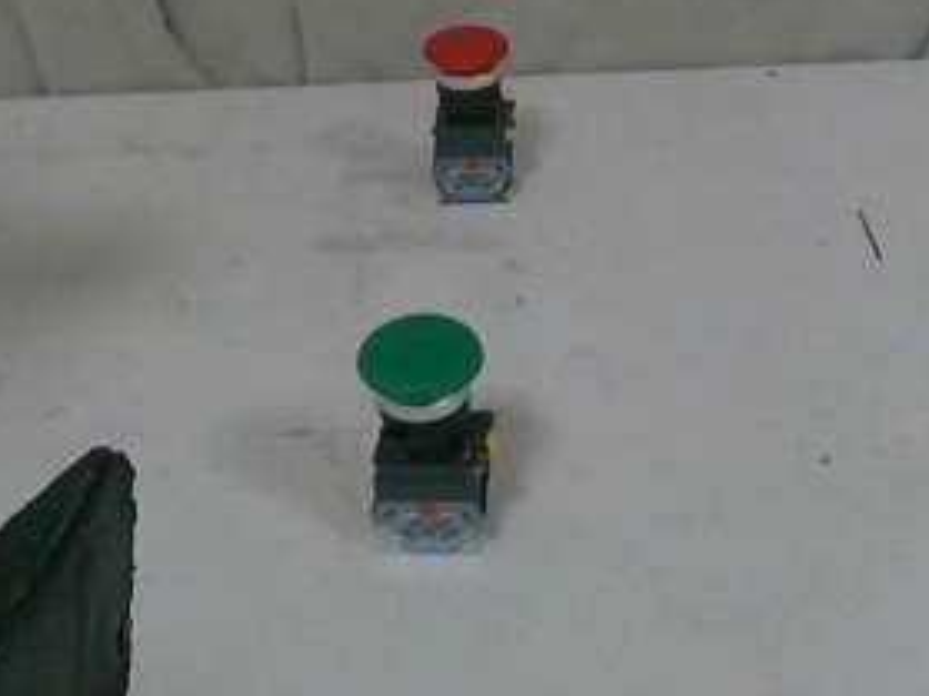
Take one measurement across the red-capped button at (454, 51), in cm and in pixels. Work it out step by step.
Real span ≈ 3.6 cm
Endpoints: (424, 51), (507, 51)
Apparent span = 507 − 424 = 83 px
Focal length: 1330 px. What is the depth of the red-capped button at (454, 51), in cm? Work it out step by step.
Distance from the camera = focal length × real span ÷ apparent span = 1330 × 3.6 ÷ 83 = 57.7 cm
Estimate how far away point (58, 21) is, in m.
0.673
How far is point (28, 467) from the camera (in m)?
0.475
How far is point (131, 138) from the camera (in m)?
0.673
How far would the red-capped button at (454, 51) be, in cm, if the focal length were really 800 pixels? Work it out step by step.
Distance from the camera = focal length × real span ÷ apparent span = 800 × 3.6 ÷ 83 = 34.7 cm
